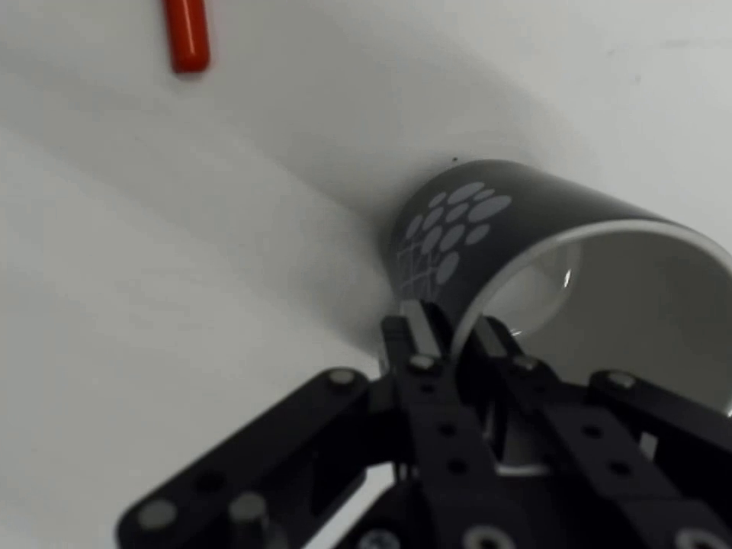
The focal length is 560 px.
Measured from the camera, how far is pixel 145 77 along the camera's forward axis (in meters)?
0.230

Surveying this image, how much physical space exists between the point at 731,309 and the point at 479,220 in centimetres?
7.4

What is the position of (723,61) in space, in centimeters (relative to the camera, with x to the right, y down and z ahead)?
(14.9, -8.9, 24.2)

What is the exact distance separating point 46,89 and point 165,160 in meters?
0.055

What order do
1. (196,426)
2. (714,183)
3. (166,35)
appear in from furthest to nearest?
(196,426) > (714,183) > (166,35)

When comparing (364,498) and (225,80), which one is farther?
(364,498)

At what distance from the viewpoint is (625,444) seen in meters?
0.097

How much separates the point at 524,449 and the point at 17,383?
26.3cm

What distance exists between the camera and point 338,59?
23.1 centimetres

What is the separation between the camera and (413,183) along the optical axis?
251mm

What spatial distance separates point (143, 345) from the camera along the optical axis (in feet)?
0.888

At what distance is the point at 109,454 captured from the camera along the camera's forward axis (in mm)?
290

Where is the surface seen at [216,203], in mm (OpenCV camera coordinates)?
(-68, -32, 249)

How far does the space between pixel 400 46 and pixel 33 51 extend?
0.494ft

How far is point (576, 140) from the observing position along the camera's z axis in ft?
0.815

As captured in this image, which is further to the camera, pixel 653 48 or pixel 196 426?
pixel 196 426

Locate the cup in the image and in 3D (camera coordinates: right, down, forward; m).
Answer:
(539, 199), at (0.050, -0.022, 0.166)

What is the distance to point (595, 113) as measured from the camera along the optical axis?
0.245 m
